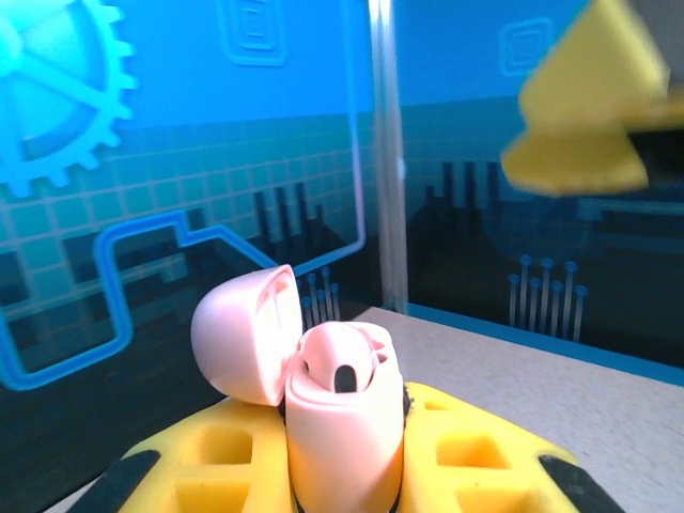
distance from camera to the point at [263, 48] (centimetres) = 61.3
the pale pink charging case at [342, 428] observed depth (centimetres) = 6.5
range to the point at [571, 99] (centimetres) = 12.5
the point at [537, 400] range from camera (centimetres) = 56.9
the point at [635, 139] z-depth (centimetres) = 18.6
the point at [324, 196] depth estimate (centimetres) = 74.6
the point at [625, 438] camera range (centimetres) = 48.9
